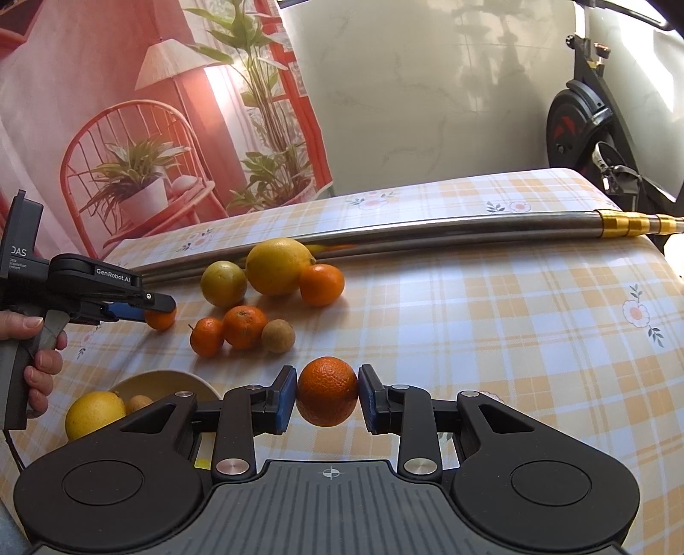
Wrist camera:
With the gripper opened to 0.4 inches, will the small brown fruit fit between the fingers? no
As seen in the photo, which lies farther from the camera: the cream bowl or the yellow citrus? the cream bowl
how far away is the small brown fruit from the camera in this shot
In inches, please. ~9 inches
